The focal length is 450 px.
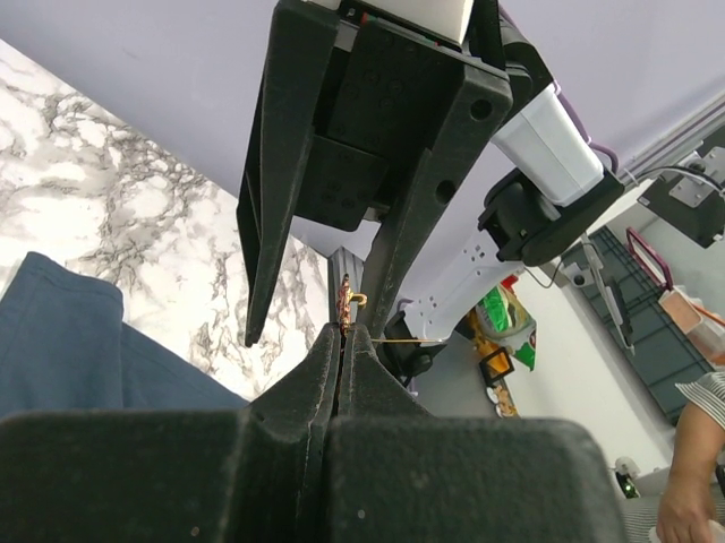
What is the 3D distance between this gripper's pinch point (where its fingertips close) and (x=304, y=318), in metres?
0.57

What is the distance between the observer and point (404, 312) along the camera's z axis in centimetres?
66.5

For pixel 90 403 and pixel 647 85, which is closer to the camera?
pixel 90 403

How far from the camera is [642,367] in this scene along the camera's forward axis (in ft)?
7.39

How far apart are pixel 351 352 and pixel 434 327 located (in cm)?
51.5

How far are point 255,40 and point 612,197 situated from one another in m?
0.55

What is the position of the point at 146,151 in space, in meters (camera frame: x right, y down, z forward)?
(-0.334, -0.192, 0.671)

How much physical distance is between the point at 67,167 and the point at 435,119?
0.54 metres

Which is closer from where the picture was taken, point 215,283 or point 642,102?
point 215,283

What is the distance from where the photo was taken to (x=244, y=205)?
0.689 ft

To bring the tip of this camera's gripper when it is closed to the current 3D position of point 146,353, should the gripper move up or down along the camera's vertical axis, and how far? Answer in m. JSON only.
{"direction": "down", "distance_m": 0.062}

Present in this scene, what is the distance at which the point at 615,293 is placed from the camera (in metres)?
0.83

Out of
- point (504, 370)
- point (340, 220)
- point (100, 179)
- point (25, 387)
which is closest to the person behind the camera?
point (340, 220)

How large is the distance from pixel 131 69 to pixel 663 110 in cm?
89.2

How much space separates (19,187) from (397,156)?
0.48 m

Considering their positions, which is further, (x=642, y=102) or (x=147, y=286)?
(x=642, y=102)

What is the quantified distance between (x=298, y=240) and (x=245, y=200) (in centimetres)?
64.1

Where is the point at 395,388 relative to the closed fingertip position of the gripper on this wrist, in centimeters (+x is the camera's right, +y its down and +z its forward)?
(1.3, 0.4, -5.9)

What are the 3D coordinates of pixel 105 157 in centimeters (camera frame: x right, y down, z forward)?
(-35.4, -16.2, 59.9)

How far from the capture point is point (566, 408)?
7.785 feet

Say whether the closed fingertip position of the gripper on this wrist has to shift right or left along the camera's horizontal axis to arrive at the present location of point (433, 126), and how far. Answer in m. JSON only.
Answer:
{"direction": "right", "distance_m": 0.033}

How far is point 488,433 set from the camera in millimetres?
33

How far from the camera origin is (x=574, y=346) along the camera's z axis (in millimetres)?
2541

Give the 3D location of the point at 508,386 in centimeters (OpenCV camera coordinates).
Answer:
(38.0, 29.2, 117.8)

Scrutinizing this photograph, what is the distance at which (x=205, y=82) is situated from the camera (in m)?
0.70

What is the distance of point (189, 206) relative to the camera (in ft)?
2.19

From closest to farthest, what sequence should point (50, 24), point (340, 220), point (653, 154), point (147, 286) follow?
point (340, 220)
point (147, 286)
point (50, 24)
point (653, 154)
